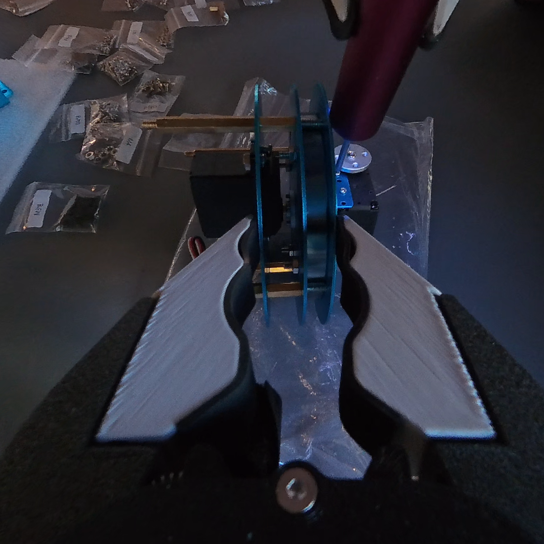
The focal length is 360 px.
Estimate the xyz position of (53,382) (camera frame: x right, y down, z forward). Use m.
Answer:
(-0.121, 0.062, 0.221)

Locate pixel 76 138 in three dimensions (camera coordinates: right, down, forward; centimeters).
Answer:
(-15.1, -10.6, 29.5)

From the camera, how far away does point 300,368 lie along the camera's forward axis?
21.6cm

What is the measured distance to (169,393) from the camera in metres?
0.07

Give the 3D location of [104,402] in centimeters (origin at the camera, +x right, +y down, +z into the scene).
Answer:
(-3.0, 2.4, 7.2)

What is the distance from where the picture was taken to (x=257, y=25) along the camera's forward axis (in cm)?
34.5

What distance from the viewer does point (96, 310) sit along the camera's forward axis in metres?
0.24

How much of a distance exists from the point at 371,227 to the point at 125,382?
13.6 centimetres

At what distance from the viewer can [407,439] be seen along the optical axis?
0.06m

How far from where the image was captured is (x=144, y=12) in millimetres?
359

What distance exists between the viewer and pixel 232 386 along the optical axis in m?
0.07

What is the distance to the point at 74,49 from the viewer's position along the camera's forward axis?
33.2 centimetres

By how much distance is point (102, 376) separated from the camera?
0.252 feet
